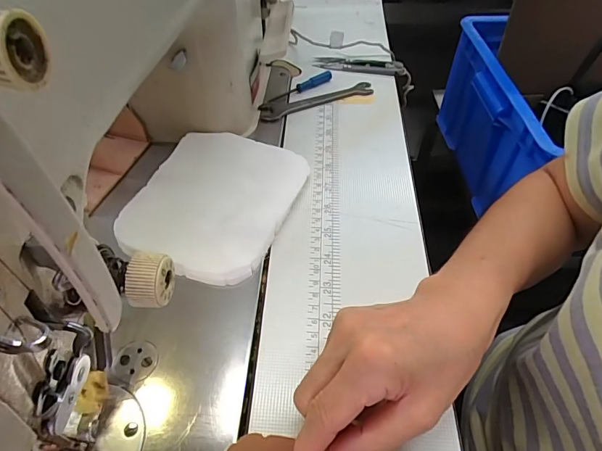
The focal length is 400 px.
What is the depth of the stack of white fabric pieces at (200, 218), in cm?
33.1
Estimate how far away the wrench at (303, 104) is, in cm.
43.5
